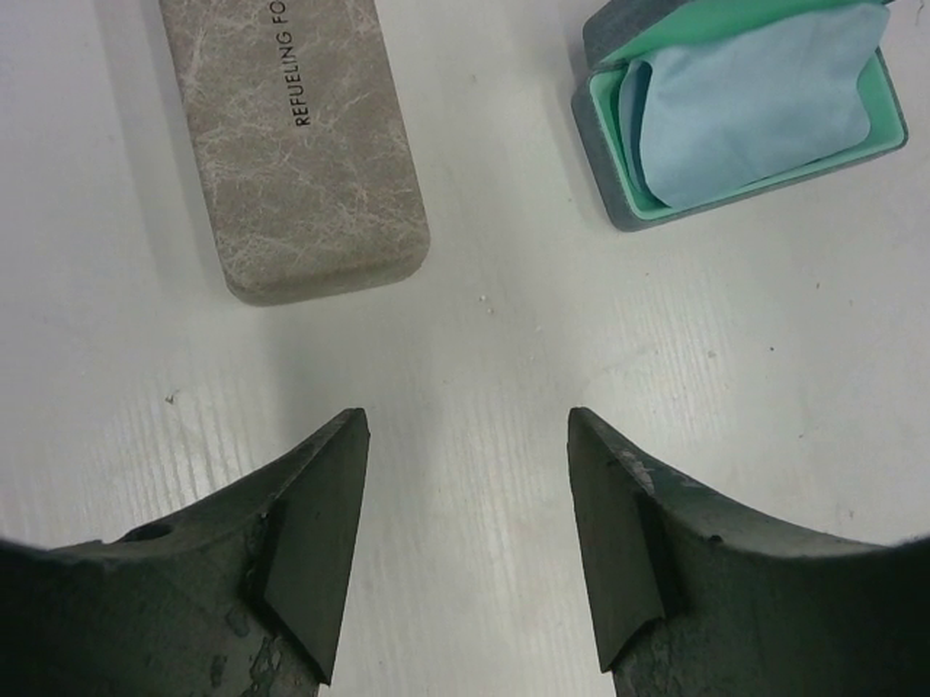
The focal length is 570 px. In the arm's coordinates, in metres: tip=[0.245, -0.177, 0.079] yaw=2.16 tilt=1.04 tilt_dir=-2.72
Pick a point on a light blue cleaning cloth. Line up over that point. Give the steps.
Light blue cleaning cloth: pixel (724, 115)
Where the gripper would land: (420, 422)
Gap right in the picture ≈ 0.131 m
Gap up in the picture ≈ 0.133 m
Picture right, in the arm's axes = (cos(yaw), sin(yaw)) = (cos(2.16), sin(2.16)) = (-0.556, 0.831)
Picture up, in the arm's axes = (-sin(yaw), cos(yaw)) = (-0.831, -0.556)
Move = gap right · picture right + gap up · picture up = 0.131 · (-0.556, 0.831) + 0.133 · (-0.831, -0.556) = (-0.183, 0.035) m
Goal = tip + move = (0.245, -0.177) + (-0.183, 0.035) = (0.062, -0.142) m
Distance to move = √((-0.183)² + 0.035²) = 0.186 m
Lined up before moving (within 0.02 m)? 0.186 ≥ 0.02, so no
